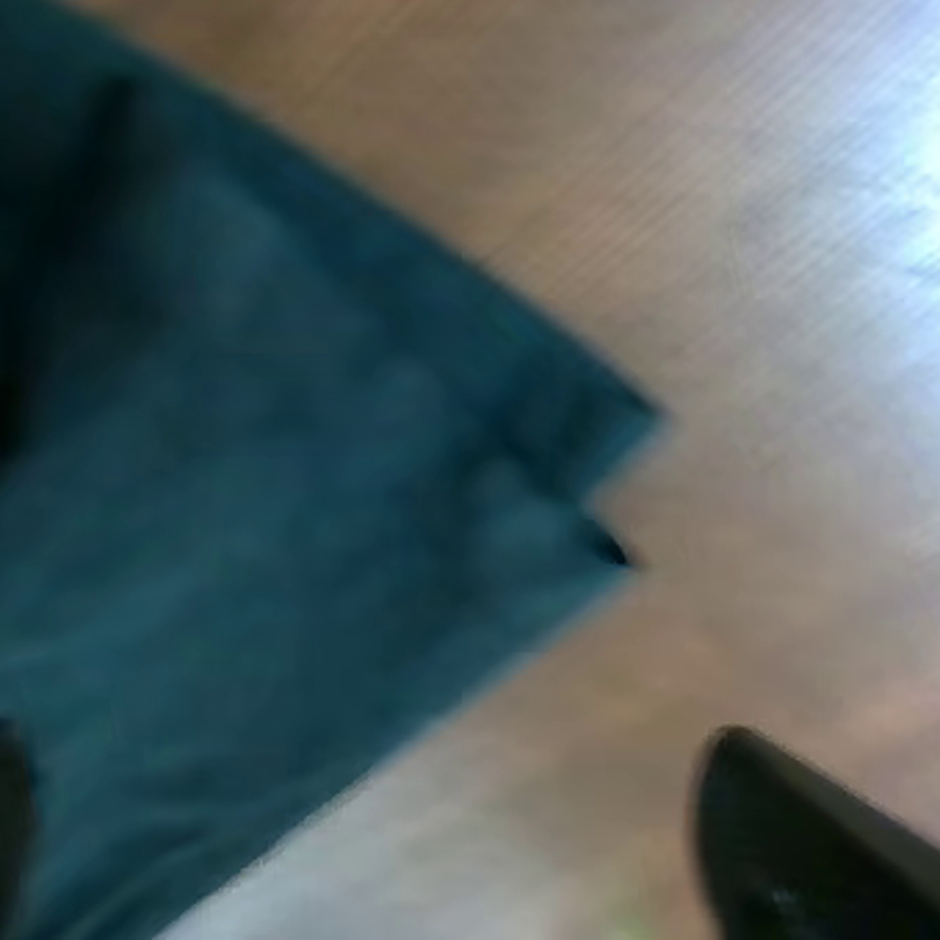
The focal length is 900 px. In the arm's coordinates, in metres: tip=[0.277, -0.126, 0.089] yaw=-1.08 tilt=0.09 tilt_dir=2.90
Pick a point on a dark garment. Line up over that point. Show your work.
Dark garment: at (20, 424)
Going straight down, the gripper lands at: (396, 383)
Error right in the image ≈ -0.079 m
Error up in the image ≈ -0.011 m
Image right, in the arm's axes = (cos(yaw), sin(yaw)) = (cos(-1.08), sin(-1.08)) = (0.471, -0.882)
Image up, in the arm's axes = (-sin(yaw), cos(yaw)) = (0.882, 0.471)
Move = error right × image right + error up × image up = -0.079 × (0.471, -0.882) + (-0.011) × (0.882, 0.471) = (-0.047, 0.064) m
Target = tip + move = (0.277, -0.126) + (-0.047, 0.064) = (0.230, -0.062) m
Length of the move = √((-0.047)² + 0.064²) = 0.079 m
Lined up already (within 0.02 m)? 0.079 ≥ 0.02, so no
